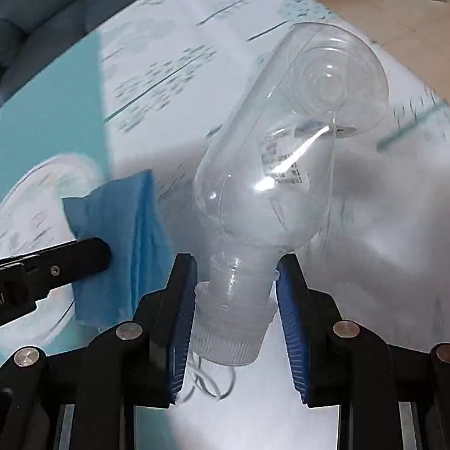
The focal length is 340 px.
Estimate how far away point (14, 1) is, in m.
1.465
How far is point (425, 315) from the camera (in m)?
0.139
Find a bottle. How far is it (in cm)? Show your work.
Position in the image: (264, 172)
Opposite edges: (204, 157), (325, 220)
Apparent size = sqrt((325 - 204)^2 + (220 - 157)^2) = 136 px
Real size: about 5.8 cm
Distance = focal length * real size / apparent size = 340 * 5.8 / 136 = 14.5 cm
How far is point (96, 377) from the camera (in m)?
0.059
